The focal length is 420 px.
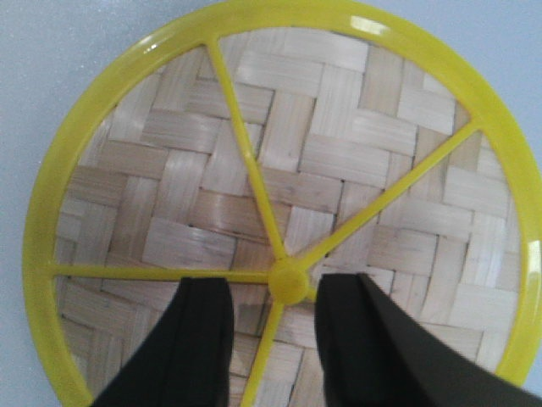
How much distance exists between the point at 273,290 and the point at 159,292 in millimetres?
46

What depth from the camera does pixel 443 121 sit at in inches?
6.58

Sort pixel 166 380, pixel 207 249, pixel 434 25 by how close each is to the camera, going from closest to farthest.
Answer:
pixel 166 380 < pixel 207 249 < pixel 434 25

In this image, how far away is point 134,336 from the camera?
0.162 meters

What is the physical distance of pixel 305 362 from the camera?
0.513ft

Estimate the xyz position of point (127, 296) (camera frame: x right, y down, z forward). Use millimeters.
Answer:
(-54, 40, 162)

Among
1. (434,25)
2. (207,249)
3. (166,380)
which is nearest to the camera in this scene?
(166,380)

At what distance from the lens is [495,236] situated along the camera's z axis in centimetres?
16.7

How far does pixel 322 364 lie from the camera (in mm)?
105

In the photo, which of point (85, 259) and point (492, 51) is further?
point (492, 51)

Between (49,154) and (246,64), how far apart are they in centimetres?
8.9

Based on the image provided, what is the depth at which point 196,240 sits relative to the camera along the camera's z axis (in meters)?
0.157

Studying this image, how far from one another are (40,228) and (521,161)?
0.648 ft

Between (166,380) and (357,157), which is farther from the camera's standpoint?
(357,157)

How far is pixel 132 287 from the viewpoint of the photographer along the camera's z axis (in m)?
0.162

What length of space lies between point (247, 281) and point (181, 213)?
36 mm

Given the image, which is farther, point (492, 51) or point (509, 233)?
point (492, 51)

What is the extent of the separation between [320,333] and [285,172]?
6.6cm

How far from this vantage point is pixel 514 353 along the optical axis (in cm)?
17.2

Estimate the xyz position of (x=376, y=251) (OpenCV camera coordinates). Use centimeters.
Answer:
(4.1, 2.2, 15.7)

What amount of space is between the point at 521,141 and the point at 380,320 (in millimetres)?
125

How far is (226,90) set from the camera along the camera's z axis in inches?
6.47

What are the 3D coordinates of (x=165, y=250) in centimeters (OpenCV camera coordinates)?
(-3.9, 2.2, 15.9)
